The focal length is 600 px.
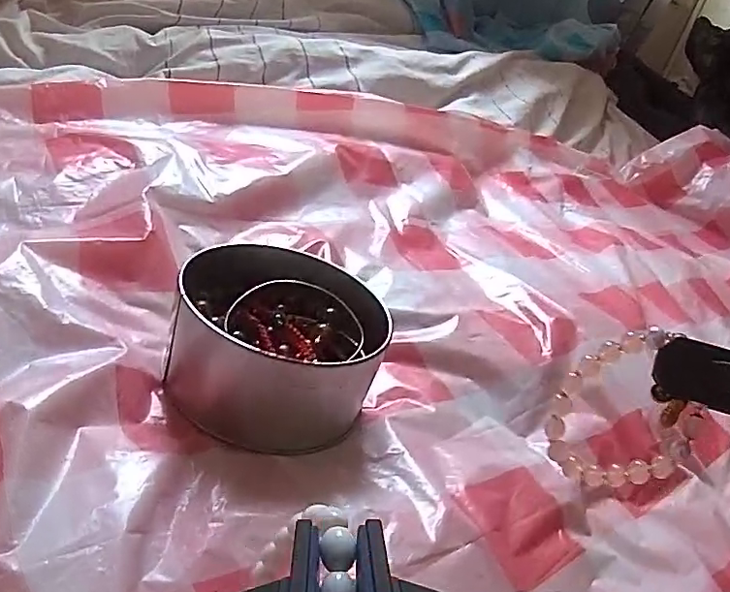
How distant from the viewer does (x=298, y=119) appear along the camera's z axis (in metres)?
0.512

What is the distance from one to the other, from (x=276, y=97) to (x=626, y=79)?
906mm

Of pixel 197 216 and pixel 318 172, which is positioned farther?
pixel 318 172

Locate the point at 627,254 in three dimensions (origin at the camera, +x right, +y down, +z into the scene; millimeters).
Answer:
(258, -48, 551)

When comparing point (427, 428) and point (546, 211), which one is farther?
point (546, 211)

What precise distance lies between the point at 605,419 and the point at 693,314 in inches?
10.28

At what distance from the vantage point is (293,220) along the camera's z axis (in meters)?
0.399

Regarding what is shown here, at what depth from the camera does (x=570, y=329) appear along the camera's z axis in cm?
36.8

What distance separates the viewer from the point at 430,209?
496 mm

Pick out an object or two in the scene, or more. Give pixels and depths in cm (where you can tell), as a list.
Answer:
- white bead bracelet [335, 548]
- round metal tin [279, 378]: 22.5 cm

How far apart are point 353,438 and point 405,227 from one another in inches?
8.75

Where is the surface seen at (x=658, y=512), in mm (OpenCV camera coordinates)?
(164, 112, 286)

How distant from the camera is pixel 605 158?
2.815 feet

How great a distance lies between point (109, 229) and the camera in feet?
0.990

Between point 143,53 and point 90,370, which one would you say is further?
point 143,53

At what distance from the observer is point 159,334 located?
270mm

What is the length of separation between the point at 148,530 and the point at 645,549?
23.2 centimetres

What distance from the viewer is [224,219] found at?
362mm
